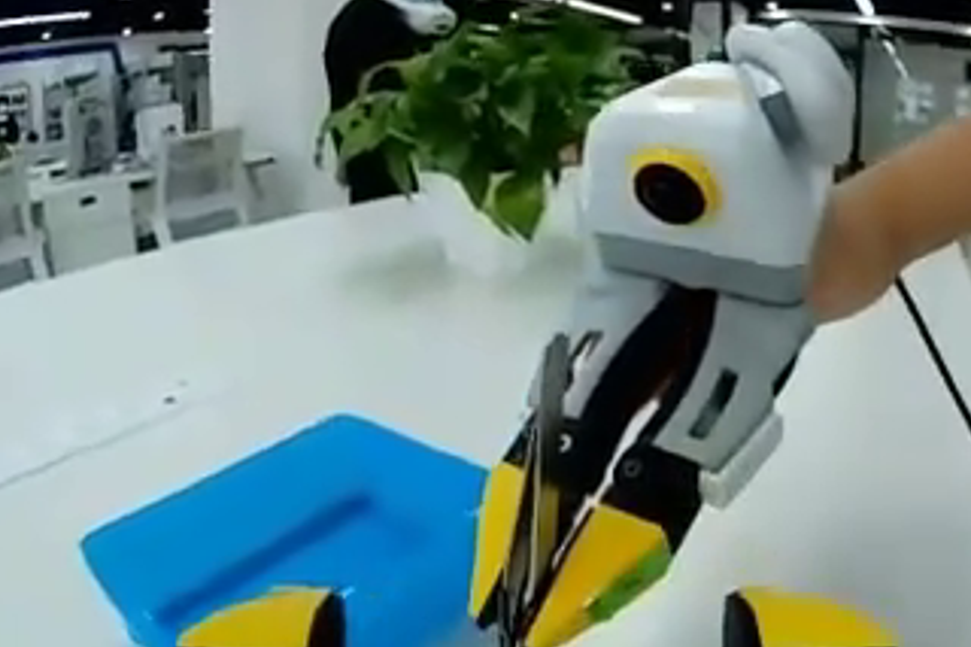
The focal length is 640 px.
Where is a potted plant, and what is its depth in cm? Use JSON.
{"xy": [477, 123], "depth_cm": 68.7}
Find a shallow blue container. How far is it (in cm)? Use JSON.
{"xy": [350, 505], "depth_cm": 33.2}
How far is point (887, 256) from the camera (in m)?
0.230
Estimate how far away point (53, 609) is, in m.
0.226
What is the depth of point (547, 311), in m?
0.664
